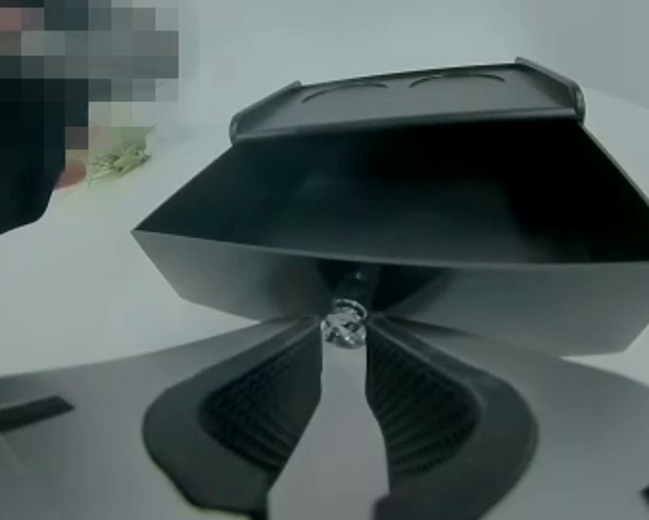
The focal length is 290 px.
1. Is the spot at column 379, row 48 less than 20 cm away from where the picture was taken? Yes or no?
No.
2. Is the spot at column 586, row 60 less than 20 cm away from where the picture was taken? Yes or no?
No.
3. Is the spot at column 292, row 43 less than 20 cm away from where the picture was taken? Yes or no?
No.
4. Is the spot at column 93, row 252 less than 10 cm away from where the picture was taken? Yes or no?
No.
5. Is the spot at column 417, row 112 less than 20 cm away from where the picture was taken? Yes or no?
Yes.
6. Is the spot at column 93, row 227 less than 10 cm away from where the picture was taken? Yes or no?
No.
